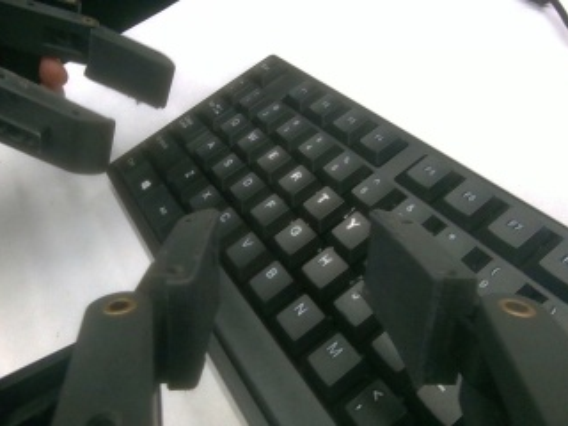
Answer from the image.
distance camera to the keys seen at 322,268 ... 148 mm
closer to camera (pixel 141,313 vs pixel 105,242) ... pixel 141,313
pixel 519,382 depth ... 55 mm
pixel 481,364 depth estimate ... 67 mm
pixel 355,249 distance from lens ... 150 mm
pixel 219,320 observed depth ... 148 mm
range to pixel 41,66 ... 187 mm
